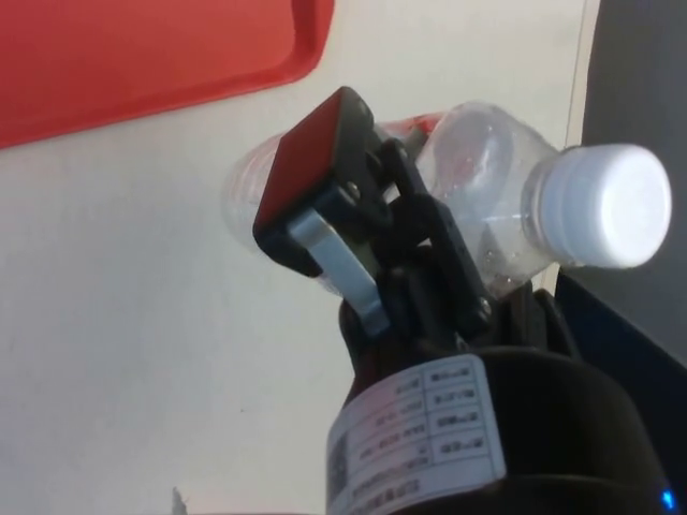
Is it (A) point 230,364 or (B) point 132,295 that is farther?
(A) point 230,364

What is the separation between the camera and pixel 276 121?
0.488 m

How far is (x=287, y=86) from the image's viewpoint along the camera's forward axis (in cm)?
47.8

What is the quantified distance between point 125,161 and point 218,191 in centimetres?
7.1

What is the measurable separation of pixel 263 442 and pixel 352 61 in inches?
14.52

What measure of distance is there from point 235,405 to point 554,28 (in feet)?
1.402

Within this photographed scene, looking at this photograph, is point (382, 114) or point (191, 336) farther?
point (191, 336)

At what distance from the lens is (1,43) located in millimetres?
396

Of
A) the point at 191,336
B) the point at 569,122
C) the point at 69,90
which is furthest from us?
the point at 569,122

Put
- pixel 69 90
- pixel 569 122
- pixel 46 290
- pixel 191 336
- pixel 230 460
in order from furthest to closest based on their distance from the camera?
pixel 230 460 > pixel 569 122 > pixel 191 336 > pixel 46 290 > pixel 69 90

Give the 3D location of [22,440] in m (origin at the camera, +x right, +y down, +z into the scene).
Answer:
(-0.264, 0.140, 0.539)

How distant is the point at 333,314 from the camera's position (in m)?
0.597

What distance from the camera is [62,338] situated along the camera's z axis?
0.509m

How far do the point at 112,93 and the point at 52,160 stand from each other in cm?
6.2

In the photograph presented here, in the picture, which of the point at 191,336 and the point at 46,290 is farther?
the point at 191,336

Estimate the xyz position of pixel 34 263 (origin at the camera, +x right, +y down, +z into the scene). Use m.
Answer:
(-0.223, -0.004, 0.473)

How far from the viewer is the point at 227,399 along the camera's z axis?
0.598 metres

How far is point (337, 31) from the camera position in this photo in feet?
1.548

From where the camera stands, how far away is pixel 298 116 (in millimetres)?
492

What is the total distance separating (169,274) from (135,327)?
54mm

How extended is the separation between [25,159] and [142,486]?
32.5cm

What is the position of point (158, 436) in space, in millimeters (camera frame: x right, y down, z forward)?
(-168, 149, 589)

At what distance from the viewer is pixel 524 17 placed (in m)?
0.523
